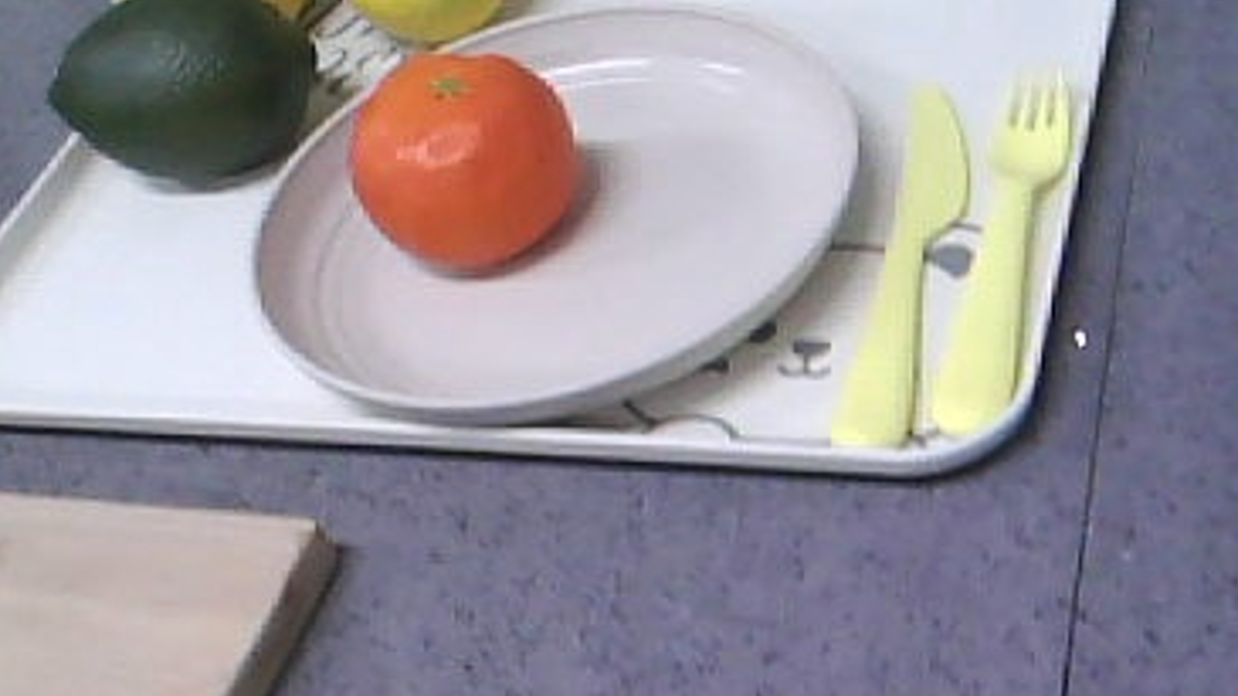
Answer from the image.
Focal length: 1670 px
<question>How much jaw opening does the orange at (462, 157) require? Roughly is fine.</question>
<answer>7 cm.</answer>
